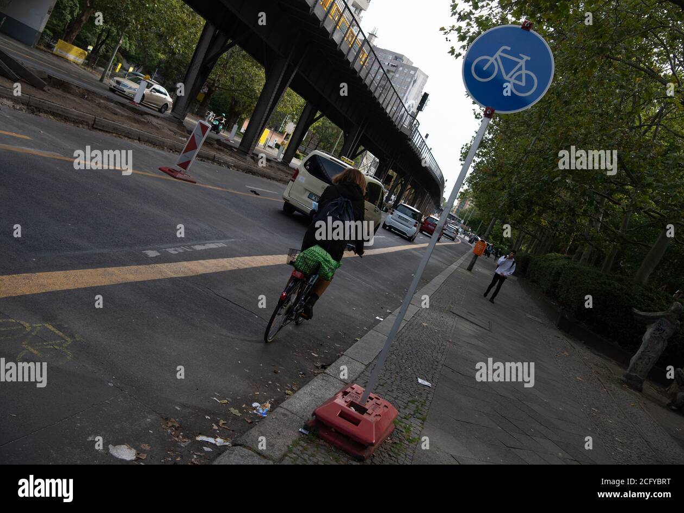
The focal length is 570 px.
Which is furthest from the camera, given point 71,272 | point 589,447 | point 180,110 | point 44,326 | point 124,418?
point 180,110

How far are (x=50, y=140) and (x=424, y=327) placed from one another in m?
7.87

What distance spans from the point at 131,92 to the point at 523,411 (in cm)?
3326

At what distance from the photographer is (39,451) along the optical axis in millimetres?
2929

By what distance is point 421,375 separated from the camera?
22.7 feet

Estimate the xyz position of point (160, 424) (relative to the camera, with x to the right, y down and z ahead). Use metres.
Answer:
(-1.16, 1.07, 3.64)

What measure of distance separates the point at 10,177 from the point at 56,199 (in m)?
0.67

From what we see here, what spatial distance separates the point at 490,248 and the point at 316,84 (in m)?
37.2

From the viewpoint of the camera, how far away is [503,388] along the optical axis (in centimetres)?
795

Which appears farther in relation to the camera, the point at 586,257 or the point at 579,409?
the point at 586,257

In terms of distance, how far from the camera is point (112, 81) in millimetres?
36815

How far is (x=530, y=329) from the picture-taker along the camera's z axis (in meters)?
15.8

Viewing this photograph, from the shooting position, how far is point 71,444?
3.08m

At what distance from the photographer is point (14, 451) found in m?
2.85

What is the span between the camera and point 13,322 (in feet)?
13.3

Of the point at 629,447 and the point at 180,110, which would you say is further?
the point at 180,110

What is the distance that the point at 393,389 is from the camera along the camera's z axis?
19.6ft

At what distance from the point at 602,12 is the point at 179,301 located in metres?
15.0

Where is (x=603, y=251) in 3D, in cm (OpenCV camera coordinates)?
(1049, -22, 2289)

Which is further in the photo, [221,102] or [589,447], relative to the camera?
[221,102]

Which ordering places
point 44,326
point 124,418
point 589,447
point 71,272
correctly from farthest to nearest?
point 589,447, point 71,272, point 44,326, point 124,418

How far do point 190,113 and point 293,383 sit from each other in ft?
214

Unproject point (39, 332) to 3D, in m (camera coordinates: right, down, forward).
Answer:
(-2.16, 0.55, 4.10)
